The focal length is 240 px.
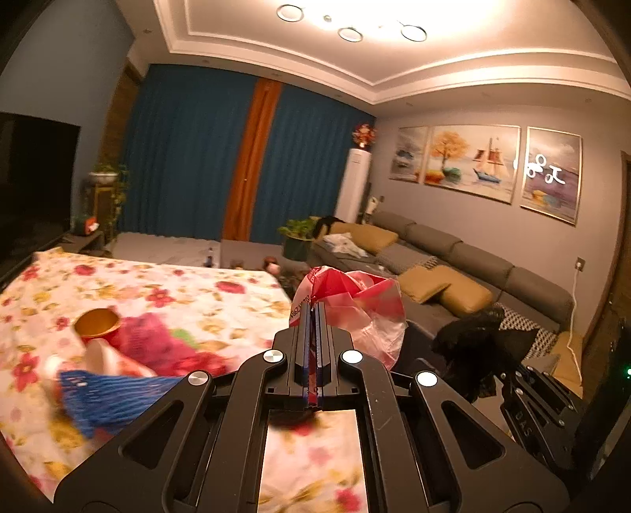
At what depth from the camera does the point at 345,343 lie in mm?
91

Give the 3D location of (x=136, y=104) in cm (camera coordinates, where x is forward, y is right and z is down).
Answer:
(215.0, -240.5, -200.2)

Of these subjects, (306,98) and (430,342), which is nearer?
(430,342)

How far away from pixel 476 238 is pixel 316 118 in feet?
9.000

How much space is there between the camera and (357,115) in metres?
3.436

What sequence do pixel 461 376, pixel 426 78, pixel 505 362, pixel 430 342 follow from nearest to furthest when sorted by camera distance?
1. pixel 505 362
2. pixel 461 376
3. pixel 430 342
4. pixel 426 78

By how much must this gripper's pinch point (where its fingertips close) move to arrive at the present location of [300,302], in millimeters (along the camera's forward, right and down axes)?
(2, -6, -6)

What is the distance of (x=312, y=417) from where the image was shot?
10.87 inches

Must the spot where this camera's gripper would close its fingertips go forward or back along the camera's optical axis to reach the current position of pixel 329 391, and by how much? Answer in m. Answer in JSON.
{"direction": "back", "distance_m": 0.063}

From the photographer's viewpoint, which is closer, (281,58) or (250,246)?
(250,246)

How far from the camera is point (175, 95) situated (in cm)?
235.9

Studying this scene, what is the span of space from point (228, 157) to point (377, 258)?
2330 millimetres

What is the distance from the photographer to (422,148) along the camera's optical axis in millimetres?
2684

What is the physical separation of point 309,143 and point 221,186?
4.647ft

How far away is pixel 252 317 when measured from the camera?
493 millimetres

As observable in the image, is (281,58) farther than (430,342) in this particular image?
Yes

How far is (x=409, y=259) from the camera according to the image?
222.7 centimetres

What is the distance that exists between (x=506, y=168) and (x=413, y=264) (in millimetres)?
1382

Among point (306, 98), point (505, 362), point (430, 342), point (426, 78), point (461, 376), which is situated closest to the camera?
point (505, 362)

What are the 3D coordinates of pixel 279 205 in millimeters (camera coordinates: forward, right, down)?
(3447, -472, -664)

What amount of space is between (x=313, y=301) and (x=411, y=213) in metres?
3.037

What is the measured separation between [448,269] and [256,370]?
7.225 feet

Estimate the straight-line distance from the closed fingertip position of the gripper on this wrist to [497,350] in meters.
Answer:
0.162

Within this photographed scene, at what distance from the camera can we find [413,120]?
9.255ft

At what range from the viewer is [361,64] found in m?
2.308

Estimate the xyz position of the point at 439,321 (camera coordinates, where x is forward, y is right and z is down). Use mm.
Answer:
(1447, 880, 487)

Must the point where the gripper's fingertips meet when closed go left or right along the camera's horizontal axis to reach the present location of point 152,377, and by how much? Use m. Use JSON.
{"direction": "left", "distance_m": 0.143}
